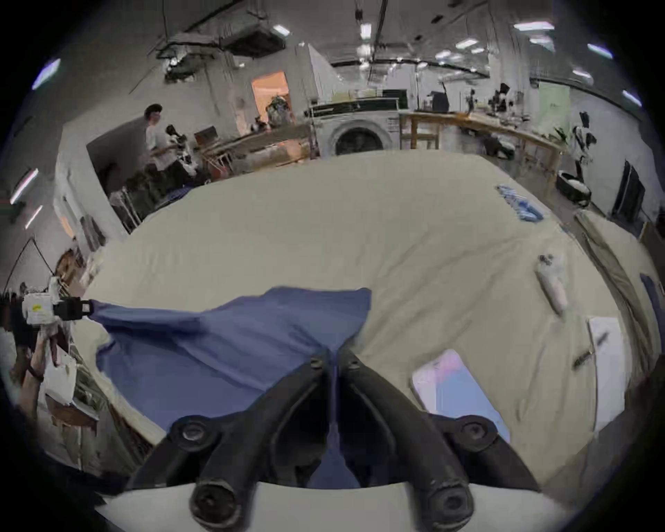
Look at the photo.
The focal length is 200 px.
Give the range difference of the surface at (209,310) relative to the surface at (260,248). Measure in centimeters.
-10.7 centimetres.
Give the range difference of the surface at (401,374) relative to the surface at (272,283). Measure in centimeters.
-14.0 centimetres.
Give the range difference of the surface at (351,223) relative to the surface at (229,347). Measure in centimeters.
21.5 centimetres.
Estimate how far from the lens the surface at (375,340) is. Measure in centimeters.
24.2 centimetres.
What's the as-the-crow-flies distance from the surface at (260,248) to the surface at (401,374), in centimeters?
37.0 centimetres.
